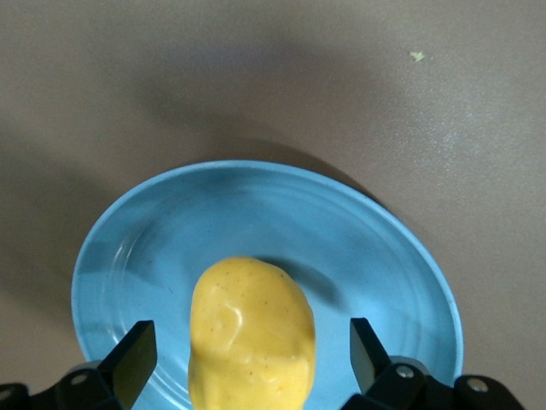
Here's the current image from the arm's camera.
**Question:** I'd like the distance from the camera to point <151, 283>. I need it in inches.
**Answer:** approx. 7.2 inches

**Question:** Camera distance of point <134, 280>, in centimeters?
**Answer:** approx. 18.2 centimeters

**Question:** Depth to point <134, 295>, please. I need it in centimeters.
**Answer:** approx. 18.5 centimeters

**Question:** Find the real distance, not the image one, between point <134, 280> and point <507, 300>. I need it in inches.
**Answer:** approx. 7.6 inches

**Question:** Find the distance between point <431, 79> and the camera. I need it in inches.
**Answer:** approx. 5.3 inches

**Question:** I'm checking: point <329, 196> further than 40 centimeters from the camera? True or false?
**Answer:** false

